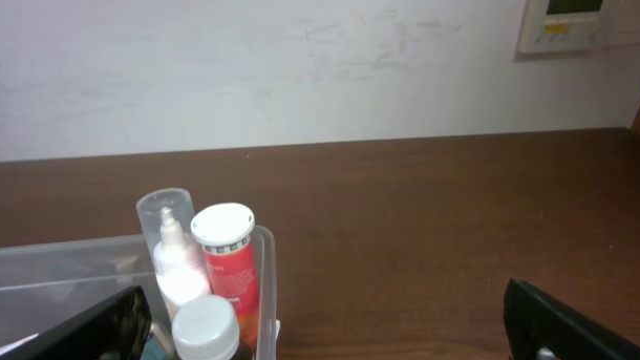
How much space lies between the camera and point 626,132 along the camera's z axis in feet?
2.016

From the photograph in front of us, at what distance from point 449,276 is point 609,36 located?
0.522 meters

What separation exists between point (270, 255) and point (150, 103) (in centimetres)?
48.6

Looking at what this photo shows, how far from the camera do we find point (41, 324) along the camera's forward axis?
266 millimetres

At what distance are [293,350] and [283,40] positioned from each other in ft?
1.512

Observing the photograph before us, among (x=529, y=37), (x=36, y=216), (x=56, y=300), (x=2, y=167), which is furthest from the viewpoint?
(x=2, y=167)

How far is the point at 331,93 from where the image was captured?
0.597 meters

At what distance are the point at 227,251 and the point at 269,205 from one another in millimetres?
282

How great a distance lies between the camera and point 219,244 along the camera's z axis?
0.175 m

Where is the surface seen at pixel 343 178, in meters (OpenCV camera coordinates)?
(0.035, -0.002, 0.515)

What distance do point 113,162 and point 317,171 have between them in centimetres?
37.8

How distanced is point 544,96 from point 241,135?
0.548 m

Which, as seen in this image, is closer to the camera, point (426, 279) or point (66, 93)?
point (426, 279)

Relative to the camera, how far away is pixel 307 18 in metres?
0.539

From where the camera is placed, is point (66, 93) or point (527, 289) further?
point (66, 93)

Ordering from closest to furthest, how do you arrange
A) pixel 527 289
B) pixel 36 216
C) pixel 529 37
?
pixel 527 289
pixel 36 216
pixel 529 37

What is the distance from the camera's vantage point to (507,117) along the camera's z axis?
0.627 metres

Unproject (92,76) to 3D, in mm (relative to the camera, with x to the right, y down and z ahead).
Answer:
(-385, -176, 563)

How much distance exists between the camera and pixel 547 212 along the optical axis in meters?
0.418

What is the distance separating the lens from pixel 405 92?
0.600 m

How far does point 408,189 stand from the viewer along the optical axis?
1.571 feet

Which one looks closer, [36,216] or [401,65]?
[36,216]

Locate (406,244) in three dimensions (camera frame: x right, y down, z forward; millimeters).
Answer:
(95, 71, 378)
